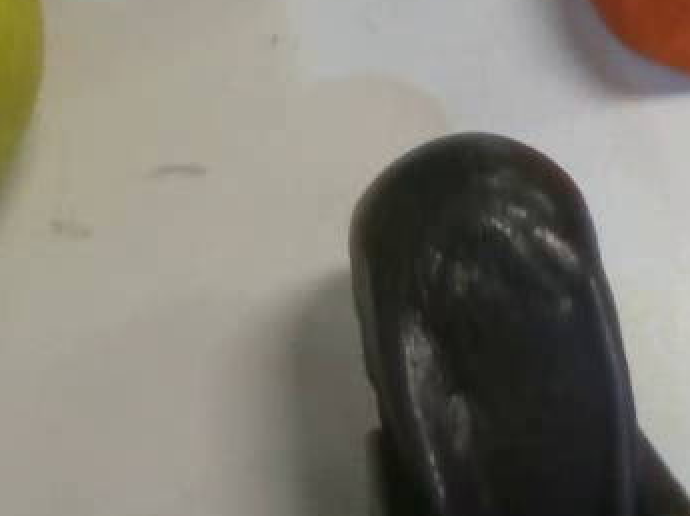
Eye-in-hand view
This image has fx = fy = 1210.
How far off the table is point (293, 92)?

Relative to the table, the height of point (293, 92) is 0.000m.

